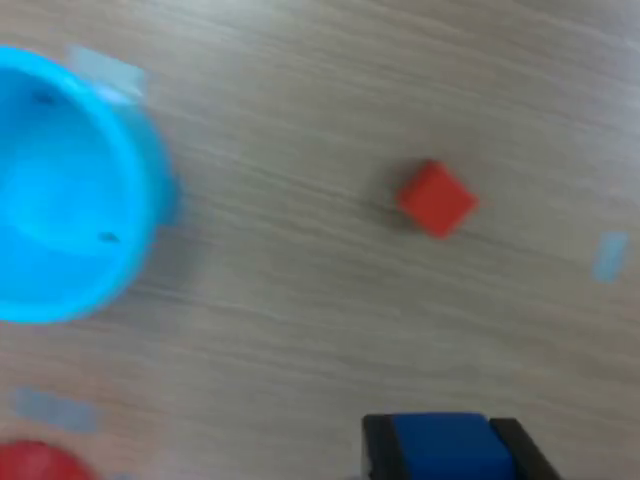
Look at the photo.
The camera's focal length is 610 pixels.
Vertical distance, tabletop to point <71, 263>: 2.5 cm.
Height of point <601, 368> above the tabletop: 0.0 cm.
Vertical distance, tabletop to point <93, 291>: 7.8 cm.
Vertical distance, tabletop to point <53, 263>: 2.7 cm.
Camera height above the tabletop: 29.4 cm.
